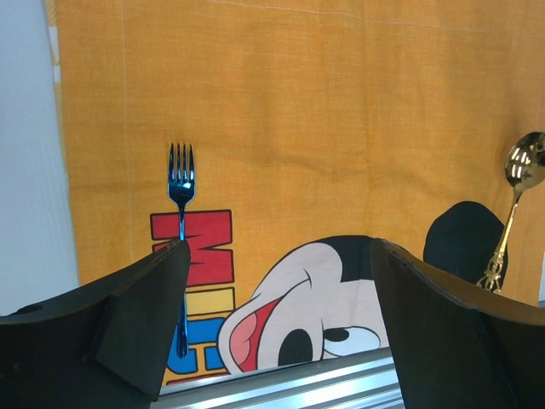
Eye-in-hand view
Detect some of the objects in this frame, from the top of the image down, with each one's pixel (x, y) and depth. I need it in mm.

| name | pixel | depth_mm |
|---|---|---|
| orange cartoon cloth | [318, 130] | 330 |
| gold spoon | [524, 164] | 375 |
| blue metal fork | [181, 176] | 303 |

